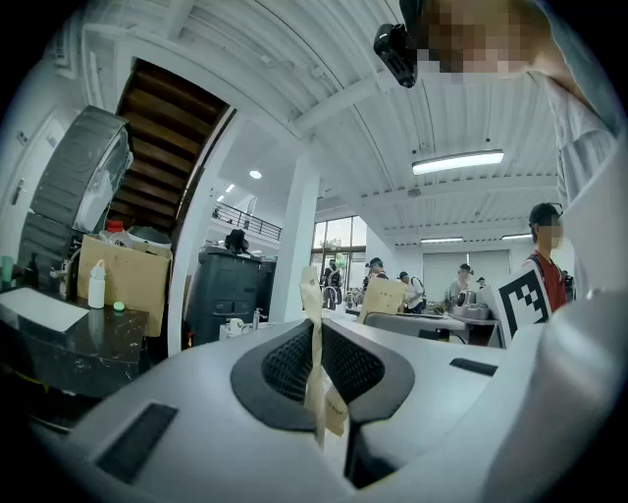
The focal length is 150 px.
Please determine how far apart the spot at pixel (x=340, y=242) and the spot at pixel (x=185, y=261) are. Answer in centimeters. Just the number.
635.0
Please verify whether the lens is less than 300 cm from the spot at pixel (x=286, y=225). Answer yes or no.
Yes
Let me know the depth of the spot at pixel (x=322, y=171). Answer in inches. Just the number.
77.6
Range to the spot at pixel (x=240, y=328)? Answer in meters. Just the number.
0.820
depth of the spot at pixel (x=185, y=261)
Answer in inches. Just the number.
32.6
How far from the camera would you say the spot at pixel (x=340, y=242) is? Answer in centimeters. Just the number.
682.1
